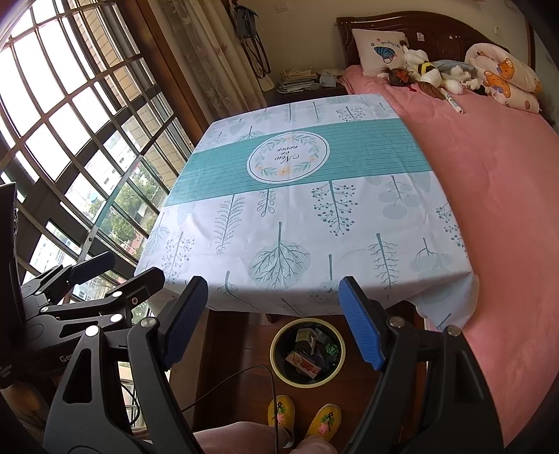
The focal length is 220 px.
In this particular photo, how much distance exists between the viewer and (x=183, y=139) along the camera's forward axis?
1.008 metres

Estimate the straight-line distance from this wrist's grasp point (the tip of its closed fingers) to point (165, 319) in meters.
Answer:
0.071

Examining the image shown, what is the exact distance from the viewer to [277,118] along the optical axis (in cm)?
65.0

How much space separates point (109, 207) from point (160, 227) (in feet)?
0.981

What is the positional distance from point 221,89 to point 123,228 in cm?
86.4

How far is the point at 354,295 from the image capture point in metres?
0.099

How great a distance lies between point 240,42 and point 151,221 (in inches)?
43.45

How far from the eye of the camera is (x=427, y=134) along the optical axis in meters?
0.603

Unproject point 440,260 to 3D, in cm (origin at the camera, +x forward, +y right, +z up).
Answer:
(25.2, 25.5, -6.4)

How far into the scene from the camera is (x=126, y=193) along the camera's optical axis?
0.675m

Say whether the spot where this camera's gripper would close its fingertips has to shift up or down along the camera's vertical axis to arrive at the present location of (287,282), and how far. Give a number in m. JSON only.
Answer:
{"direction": "down", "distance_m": 0.059}

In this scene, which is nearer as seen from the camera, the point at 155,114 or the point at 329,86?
the point at 155,114

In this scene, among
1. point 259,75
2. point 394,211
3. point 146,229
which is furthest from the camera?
point 259,75

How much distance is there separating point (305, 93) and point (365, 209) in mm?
1156

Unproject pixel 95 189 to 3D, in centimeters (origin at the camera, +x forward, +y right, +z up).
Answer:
(53.9, -60.4, 10.1)

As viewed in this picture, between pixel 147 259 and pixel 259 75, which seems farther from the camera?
pixel 259 75

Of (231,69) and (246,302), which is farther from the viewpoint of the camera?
(231,69)

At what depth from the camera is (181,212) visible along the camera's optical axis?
0.499 m

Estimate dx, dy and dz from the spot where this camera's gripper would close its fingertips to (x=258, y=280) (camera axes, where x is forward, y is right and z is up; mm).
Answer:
(202, -25, -60)

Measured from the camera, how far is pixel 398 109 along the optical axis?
73.8cm

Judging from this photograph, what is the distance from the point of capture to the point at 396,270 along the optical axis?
0.272 metres

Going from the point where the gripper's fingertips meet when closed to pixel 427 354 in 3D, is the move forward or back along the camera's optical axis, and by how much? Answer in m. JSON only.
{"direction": "back", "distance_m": 0.071}

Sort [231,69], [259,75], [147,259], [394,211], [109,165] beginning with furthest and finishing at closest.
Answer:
[259,75] → [231,69] → [109,165] → [147,259] → [394,211]

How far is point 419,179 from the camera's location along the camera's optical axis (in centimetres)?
35.0

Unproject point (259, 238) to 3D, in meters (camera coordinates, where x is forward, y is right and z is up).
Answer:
(0.382, -0.026, -0.035)

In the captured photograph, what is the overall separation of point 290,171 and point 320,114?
26.9 centimetres

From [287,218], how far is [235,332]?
0.777 metres
